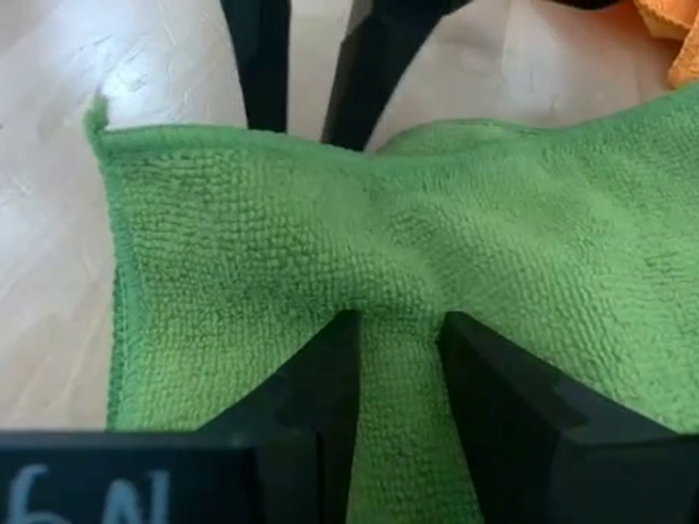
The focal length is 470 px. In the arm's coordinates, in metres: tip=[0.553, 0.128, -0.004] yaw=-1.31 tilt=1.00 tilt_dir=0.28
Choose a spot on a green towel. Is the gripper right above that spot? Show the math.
Green towel: at (619, 233)
Spot straight below the gripper: (413, 341)
Gap right in the image ≈ 0.054 m
Gap up in the image ≈ 0.026 m
Image right, in the arm's axes = (cos(yaw), sin(yaw)) = (cos(-1.31), sin(-1.31)) = (0.258, -0.966)
Image up, in the arm's axes = (-sin(yaw), cos(yaw)) = (0.966, 0.258)
Move = gap right × image right + gap up × image up = 0.054 × (0.258, -0.966) + 0.026 × (0.966, 0.258) = (0.039, -0.045) m
Goal = tip + move = (0.553, 0.128) + (0.039, -0.045) = (0.592, 0.083) m
Distance to move = √(0.039² + (-0.045)²) = 0.060 m
Lined up (within 0.02 m)? 0.060 ≥ 0.02, so no
